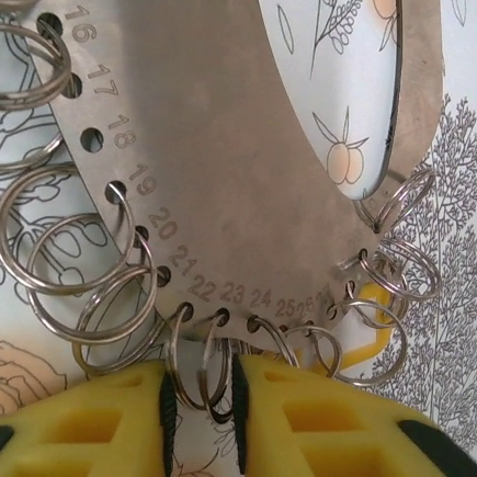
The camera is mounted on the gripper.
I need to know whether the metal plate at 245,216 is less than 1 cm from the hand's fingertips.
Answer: No
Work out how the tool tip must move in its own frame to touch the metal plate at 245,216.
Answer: 0.9 cm right, 3.1 cm up, 1.7 cm forward
